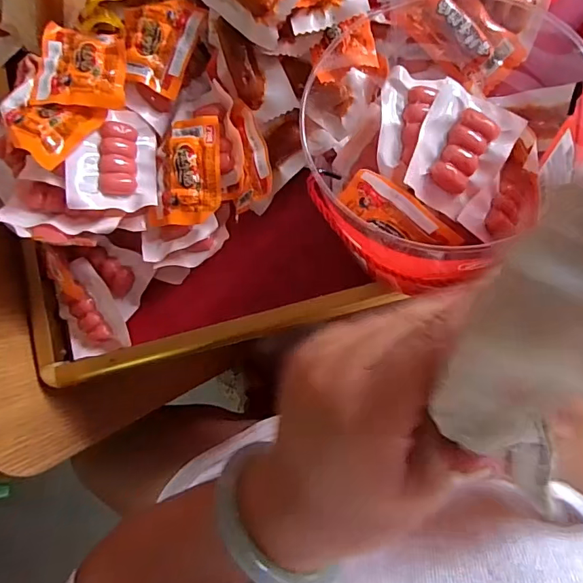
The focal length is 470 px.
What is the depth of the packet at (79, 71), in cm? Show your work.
Edges: (38, 65), (126, 65)
Real size ≈ 7.3 cm
Apparent size = 126 − 38 = 88 px
Depth = focal length × real size ÷ apparent size = 470 × 7.3 ÷ 88 = 39.0 cm
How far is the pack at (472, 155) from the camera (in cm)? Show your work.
Edges: (485, 99), (431, 207)
Real size ≈ 8.9 cm
Apparent size = √((485 − 431)² + (207 − 99)²) = 121 px
Depth = focal length × real size ÷ apparent size = 470 × 8.9 ÷ 121 = 34.6 cm
